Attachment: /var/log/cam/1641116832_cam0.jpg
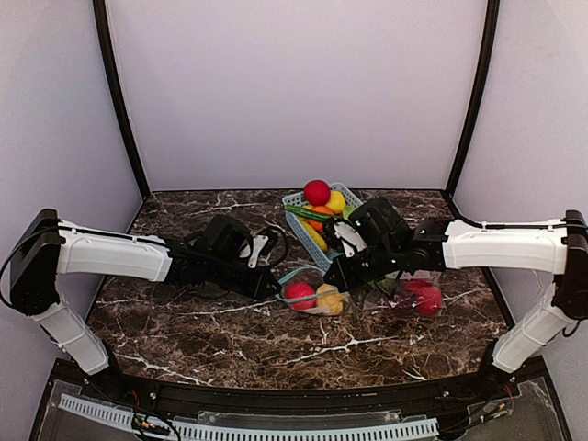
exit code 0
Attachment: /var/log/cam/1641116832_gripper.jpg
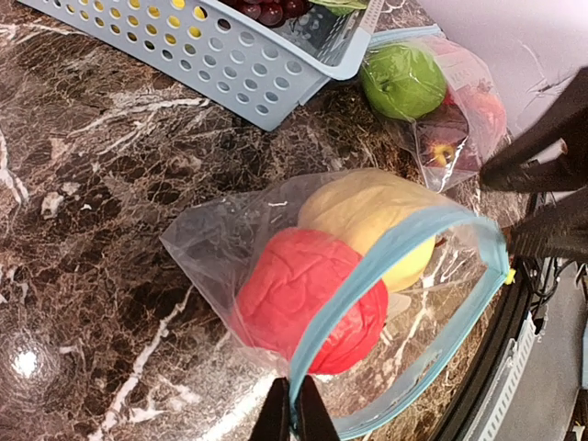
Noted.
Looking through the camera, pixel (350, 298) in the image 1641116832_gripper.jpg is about 8.7 cm away.
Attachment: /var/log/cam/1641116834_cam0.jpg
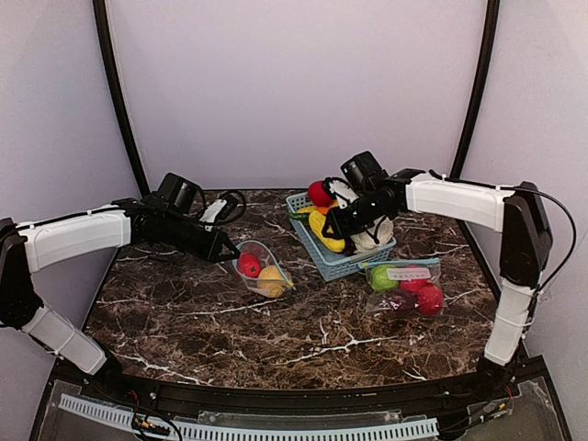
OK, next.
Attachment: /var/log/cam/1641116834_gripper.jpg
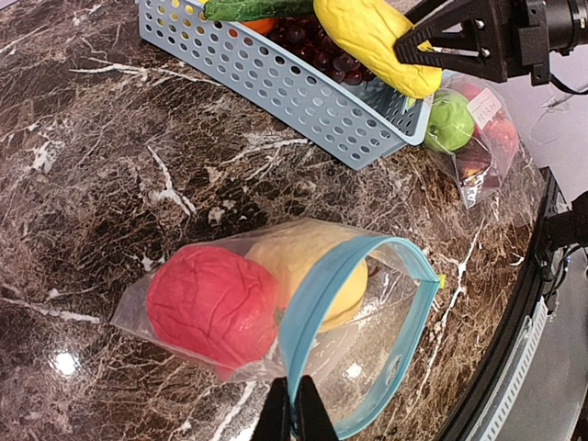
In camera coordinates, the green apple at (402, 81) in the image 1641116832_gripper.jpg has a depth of 22.8 cm.
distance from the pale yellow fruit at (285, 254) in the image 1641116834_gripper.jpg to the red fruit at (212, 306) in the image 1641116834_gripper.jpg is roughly 6.0 cm
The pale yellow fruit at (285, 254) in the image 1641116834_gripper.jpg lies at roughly 18.1 cm from the camera.
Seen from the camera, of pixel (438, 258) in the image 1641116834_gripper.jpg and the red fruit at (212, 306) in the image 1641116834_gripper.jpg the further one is pixel (438, 258) in the image 1641116834_gripper.jpg.
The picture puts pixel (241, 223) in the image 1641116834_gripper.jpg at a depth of 25.5 cm.
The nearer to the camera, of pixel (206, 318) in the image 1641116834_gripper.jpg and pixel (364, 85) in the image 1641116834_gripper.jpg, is pixel (206, 318) in the image 1641116834_gripper.jpg.
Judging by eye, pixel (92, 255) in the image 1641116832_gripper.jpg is 15.3 cm from the camera.
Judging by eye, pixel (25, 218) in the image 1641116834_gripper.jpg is 18.8 cm from the camera.
